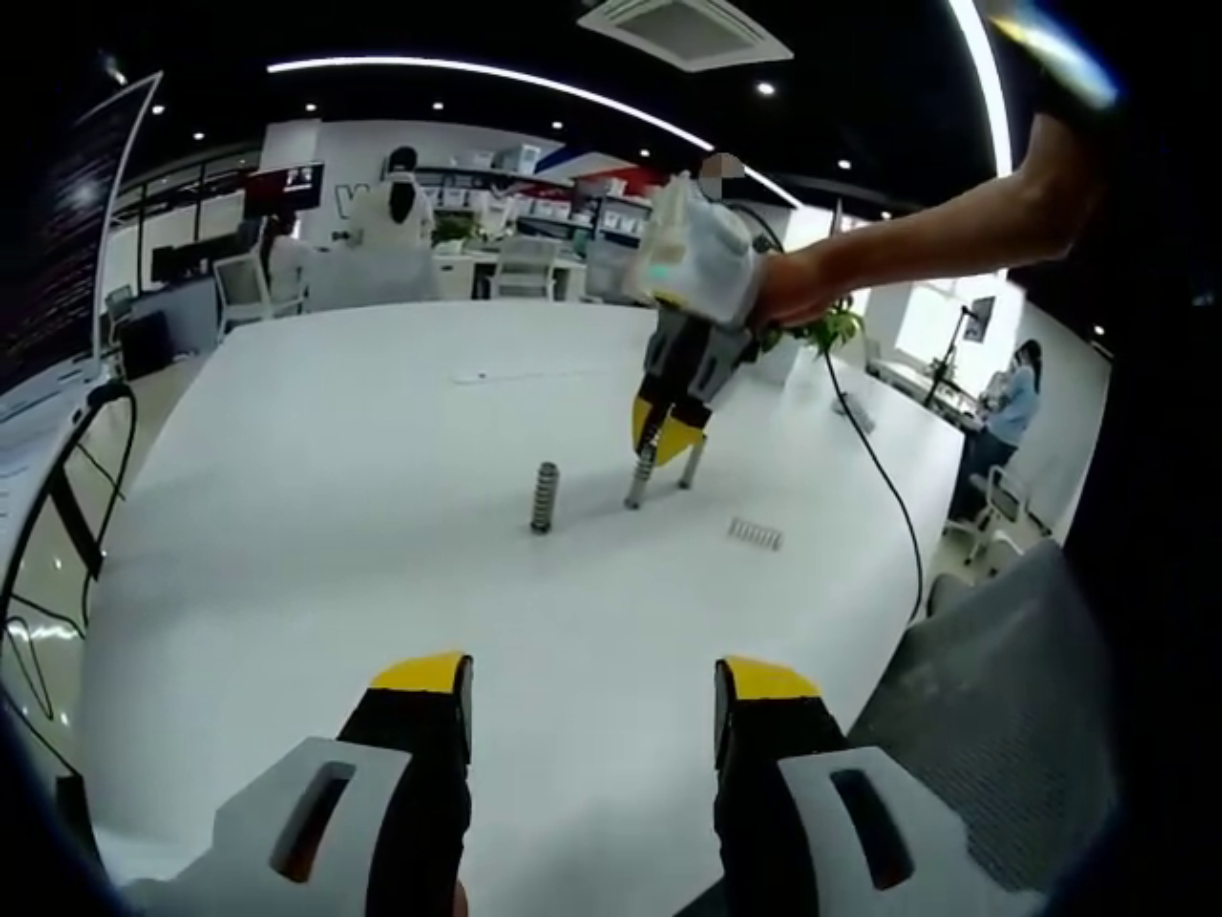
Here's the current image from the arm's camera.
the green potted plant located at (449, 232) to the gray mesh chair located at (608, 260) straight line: 164.7 centimeters
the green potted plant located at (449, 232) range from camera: 286.3 centimeters
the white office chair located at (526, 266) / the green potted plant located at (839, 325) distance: 261.2 centimeters
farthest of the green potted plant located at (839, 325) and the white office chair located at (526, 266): the white office chair
